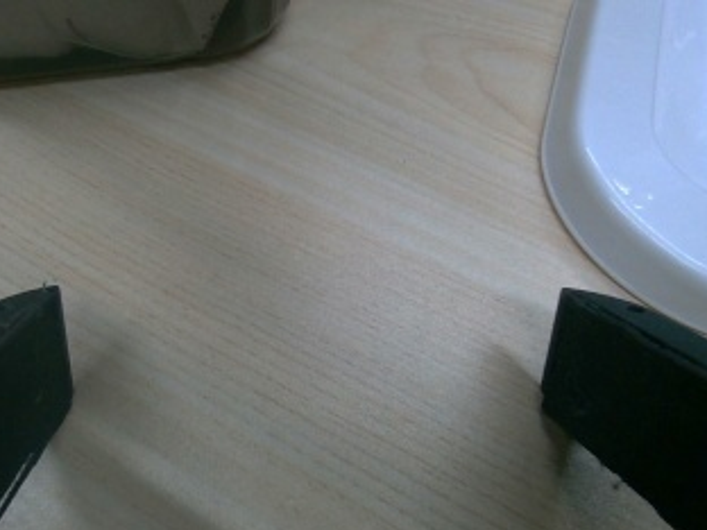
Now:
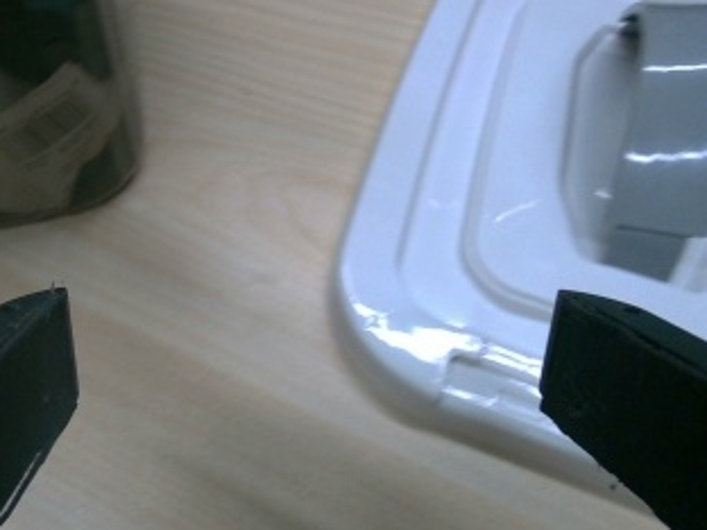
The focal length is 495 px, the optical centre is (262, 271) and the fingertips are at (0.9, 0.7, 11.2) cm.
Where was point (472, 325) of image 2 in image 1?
out of view
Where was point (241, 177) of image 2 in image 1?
[411, 37]
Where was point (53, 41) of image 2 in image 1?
out of view
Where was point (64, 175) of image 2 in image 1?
[209, 6]
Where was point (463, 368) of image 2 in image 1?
out of view
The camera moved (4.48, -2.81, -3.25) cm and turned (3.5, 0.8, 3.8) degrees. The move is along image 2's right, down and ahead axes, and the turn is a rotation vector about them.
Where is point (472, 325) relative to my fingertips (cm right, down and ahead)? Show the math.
Match in image 1: out of view, so can't triangulate
Estimated depth ~ 13.7 cm
Right of the camera = (x - centre x) * depth / focal length = (472 - 262) * 13.7 / 495 = 5.8 cm
Down from the camera = (y - centre y) * depth / focal length = (325 - 271) * 13.7 / 495 = 1.5 cm
Offset = (right, down, depth) - fingertips = (5.8, 1.5, 13.7) - (0.9, 0.7, 11.2) = (4.9, 0.8, 2.5) cm
Between the fingers? no
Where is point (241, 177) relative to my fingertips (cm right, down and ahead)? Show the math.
Match in image 1: (411, 37)
Lens distortion: small
Without the rotation = (411, 37) rotated by (-3.5, -0.8, -3.8) degrees = (385, 65)
Shift in x = 385 - 241 = 144 px
Pixels from centre = 385 - 262 = 123 px
Depth = (focal length * move right - pixels from centre * move ahead) / shift = (495 * 4.48 - 123 * (-3.25)) / 144 = (2217.6 - (-399.75)) / 144 = 2617.35 / 144 = 18.2 cm
Right of the camera = (x - centre x) * depth / focal length = (241 - 262) * 18.2 / 495 = -0.8 cm
Down from the camera = (y - centre y) * depth / focal length = (177 - 271) * 18.2 / 495 = -3.5 cm
Offset = (right, down, depth) - fingertips = (-0.8, -3.5, 18.2) - (0.9, 0.7, 11.2) = (-1.7, -4.2, 7.0) cm
Between the fingers? no
